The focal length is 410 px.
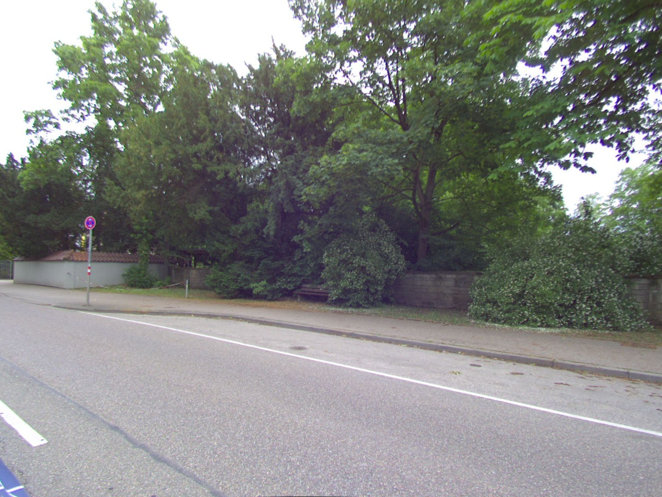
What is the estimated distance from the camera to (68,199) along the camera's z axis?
2303cm

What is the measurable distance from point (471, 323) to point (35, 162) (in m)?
21.8

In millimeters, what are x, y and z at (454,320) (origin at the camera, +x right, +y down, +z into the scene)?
(3391, 1917, 11557)

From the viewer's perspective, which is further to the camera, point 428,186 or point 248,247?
point 428,186

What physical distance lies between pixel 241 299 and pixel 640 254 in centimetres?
1350

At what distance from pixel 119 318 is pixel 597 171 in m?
12.7

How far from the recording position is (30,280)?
24.3m

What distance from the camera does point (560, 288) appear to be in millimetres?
10164

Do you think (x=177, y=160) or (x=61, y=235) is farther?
(x=61, y=235)

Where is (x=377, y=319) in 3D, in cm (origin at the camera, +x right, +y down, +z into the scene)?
(131, 196, 1193)

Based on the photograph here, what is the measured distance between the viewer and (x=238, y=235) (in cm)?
1659

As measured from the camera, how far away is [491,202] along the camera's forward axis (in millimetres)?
17869

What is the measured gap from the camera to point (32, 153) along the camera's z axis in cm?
2279

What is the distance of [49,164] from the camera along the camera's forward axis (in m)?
21.4

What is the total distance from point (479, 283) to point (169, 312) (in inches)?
363

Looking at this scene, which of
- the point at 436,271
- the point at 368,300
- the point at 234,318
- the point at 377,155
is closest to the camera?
the point at 377,155

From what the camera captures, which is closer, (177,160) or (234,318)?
(234,318)

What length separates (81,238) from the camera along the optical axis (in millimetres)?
24739

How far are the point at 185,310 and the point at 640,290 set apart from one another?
13.2 m

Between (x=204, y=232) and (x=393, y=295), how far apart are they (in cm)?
936

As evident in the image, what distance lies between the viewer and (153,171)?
1583 cm

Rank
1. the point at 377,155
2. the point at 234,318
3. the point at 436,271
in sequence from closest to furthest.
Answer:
the point at 377,155
the point at 234,318
the point at 436,271

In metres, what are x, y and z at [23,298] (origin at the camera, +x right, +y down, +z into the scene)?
(-13.20, 2.08, 17.03)
